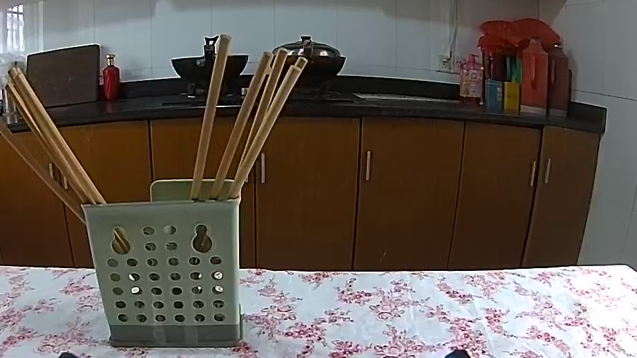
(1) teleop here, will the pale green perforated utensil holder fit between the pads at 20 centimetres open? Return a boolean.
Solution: True
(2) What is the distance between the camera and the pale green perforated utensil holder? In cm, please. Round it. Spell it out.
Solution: Thirty-seven centimetres.
